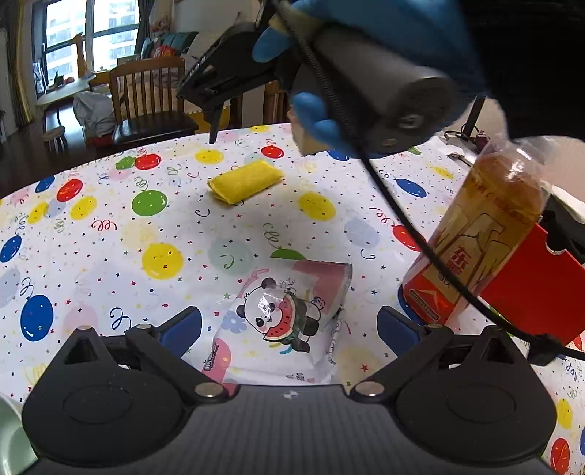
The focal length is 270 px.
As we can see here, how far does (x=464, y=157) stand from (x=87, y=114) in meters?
2.336

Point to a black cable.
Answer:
(402,219)

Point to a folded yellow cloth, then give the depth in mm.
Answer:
[245,181], 299 mm

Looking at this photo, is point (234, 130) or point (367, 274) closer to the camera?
point (367, 274)

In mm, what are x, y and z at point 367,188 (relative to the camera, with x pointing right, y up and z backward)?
(104, 73, -356)

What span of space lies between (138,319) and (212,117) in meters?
0.172

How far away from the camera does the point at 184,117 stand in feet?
4.179

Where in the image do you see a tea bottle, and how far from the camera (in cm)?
(475, 234), 15.5 cm

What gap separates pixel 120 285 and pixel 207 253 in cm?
8.4

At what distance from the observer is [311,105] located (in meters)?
0.121

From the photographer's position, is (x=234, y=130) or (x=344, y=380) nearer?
(x=344, y=380)

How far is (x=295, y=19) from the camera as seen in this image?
101mm

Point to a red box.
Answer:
(529,277)

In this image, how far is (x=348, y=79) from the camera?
0.100m

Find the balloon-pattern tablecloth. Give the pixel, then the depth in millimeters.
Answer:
(109, 234), 235 millimeters

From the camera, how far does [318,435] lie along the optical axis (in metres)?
0.045

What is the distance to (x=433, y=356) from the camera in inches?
2.73

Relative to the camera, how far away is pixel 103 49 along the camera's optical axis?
2.561 meters

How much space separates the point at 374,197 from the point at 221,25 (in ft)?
7.398

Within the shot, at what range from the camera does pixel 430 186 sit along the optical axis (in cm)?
39.6

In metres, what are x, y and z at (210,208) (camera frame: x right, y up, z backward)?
(-0.085, 0.036, -0.282)

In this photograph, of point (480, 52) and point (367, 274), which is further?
point (367, 274)
